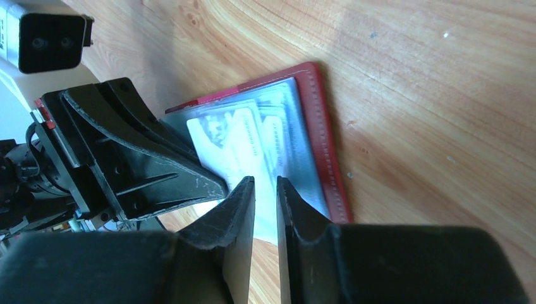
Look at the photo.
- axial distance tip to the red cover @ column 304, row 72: 0.029 meters
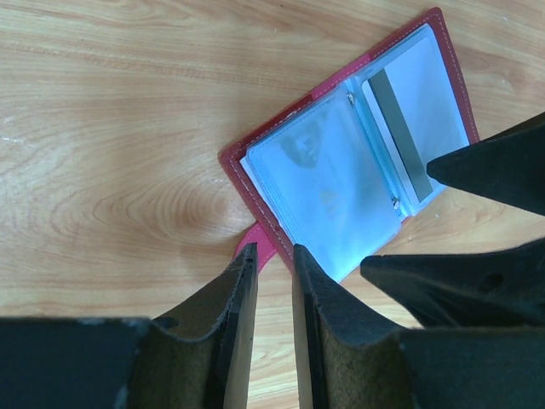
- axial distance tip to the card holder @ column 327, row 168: 0.059 meters
